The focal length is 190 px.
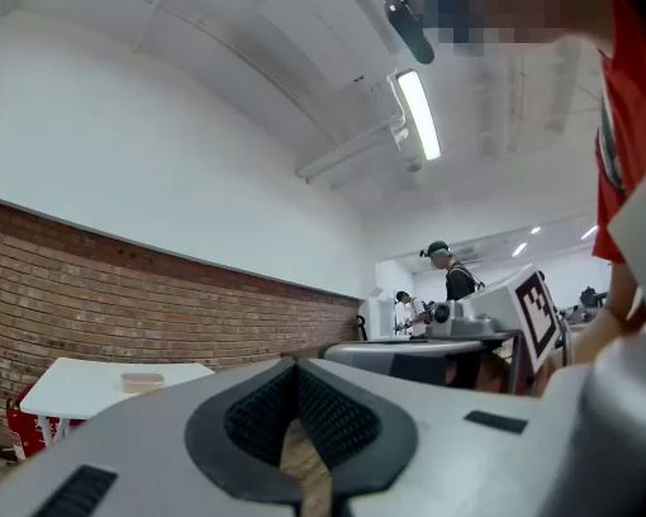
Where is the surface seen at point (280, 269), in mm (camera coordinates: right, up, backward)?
(-394, -100, -1749)

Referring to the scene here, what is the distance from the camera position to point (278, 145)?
214.3cm

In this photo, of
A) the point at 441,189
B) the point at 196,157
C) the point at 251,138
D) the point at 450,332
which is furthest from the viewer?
the point at 441,189

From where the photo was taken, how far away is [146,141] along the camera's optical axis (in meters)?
0.867

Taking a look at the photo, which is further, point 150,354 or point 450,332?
point 150,354

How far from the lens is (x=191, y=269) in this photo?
3.859ft

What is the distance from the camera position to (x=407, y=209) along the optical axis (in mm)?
3469

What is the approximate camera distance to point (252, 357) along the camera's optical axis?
1433mm

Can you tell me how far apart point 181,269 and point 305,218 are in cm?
151.6

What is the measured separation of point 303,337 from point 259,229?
125.5cm

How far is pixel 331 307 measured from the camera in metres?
2.600

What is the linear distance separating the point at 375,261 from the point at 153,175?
335.8 cm

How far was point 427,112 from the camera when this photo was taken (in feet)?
5.380

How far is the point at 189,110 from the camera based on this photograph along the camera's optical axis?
3.851ft

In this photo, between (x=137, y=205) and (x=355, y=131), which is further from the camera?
(x=355, y=131)

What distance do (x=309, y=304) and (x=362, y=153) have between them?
1883mm

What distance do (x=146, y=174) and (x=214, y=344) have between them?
128.5 centimetres

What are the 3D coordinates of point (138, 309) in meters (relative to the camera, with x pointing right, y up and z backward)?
(-1.100, -0.309, -0.818)

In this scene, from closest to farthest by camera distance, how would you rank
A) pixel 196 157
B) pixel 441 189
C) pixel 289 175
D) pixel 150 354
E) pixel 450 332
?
pixel 450 332
pixel 150 354
pixel 196 157
pixel 289 175
pixel 441 189

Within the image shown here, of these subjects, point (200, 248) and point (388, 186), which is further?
point (388, 186)

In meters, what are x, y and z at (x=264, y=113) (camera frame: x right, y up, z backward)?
(-0.624, 1.692, -1.852)

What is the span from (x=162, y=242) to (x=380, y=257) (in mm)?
3250

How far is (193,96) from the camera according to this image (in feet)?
3.971
